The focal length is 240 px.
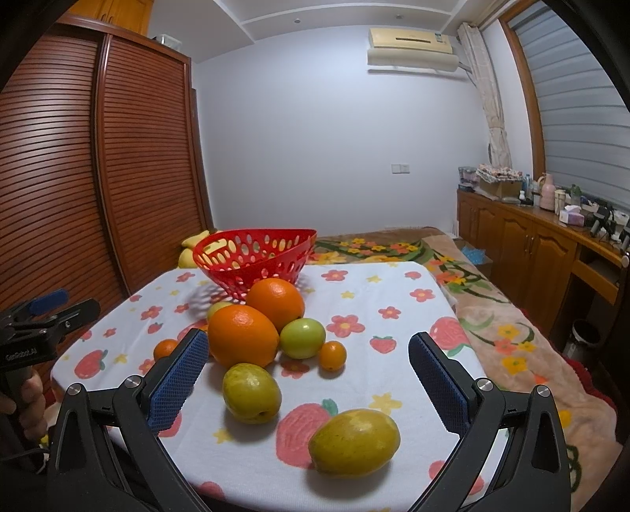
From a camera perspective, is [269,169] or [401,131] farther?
[269,169]

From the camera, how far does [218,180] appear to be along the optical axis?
91.01 inches

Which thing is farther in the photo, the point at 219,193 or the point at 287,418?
the point at 219,193

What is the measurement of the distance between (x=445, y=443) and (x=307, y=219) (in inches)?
89.87

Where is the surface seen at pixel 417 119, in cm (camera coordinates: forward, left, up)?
(180.6, -101.3, 131.2)

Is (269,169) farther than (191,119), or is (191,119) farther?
(269,169)

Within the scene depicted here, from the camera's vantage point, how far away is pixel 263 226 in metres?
2.444

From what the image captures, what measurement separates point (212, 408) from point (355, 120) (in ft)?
7.510

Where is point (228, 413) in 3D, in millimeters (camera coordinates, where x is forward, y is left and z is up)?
(211, 85, -162)

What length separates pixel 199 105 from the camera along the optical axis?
6.554 feet

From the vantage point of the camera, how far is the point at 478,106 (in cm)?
159.3

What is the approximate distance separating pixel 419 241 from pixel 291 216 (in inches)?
52.22

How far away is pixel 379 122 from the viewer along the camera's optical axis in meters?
1.884

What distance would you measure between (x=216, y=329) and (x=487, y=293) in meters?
0.981

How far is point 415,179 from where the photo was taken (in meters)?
2.036

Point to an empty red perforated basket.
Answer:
(252,258)

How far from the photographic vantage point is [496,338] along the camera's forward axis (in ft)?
1.798

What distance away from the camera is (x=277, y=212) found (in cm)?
236.7
